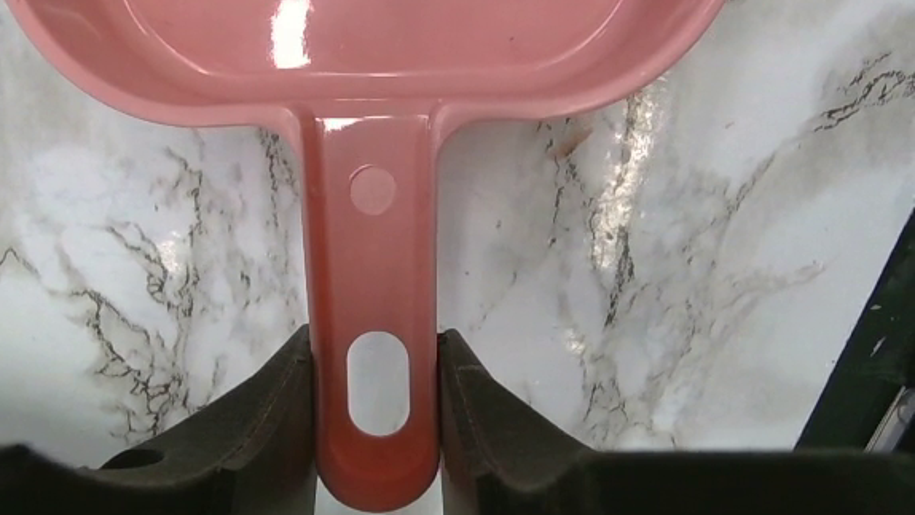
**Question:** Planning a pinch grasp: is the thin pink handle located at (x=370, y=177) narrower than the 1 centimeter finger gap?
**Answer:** No

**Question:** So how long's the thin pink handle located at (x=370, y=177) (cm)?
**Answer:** I'd guess 7.9 centimeters.

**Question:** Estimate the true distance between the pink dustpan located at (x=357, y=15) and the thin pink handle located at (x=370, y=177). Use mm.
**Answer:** Best guess: 43 millimeters.

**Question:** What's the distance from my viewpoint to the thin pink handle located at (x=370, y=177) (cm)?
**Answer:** Roughly 11.6 centimeters.

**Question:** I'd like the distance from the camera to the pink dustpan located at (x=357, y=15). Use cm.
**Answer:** 13.6 centimeters from the camera.

